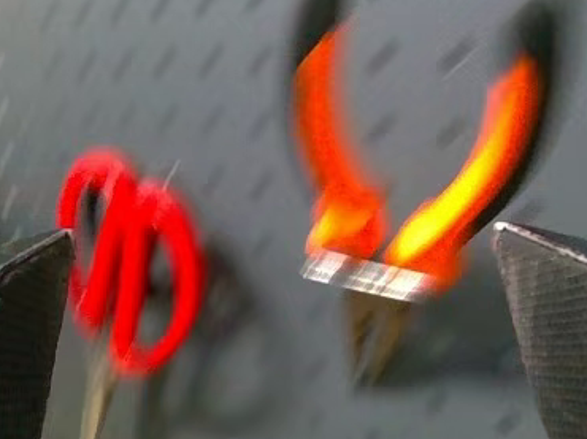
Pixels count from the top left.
<question>Figure out whether the spot at (x=578, y=355) or the spot at (x=23, y=29) is nearer the camera. Reply in plain English.</question>
<answer>The spot at (x=578, y=355) is closer to the camera.</answer>
<question>Looking at this photo, what's the depth of the spot at (x=210, y=417)? [centimeters] A rough figure will do. Reply in plain English.</question>
<answer>Somewhere near 32 cm.</answer>
<question>Estimate the camera's range to the spot at (x=107, y=305). [centimeters] A rough figure will do. Reply in plain English.</question>
<answer>26 cm or so.</answer>
<question>Not the pixel distance, the real one: how far is the spot at (x=122, y=29) from the spot at (x=32, y=249)? [centimeters] A rough figure will do. Reply in plain English.</question>
<answer>It's about 22 cm.</answer>
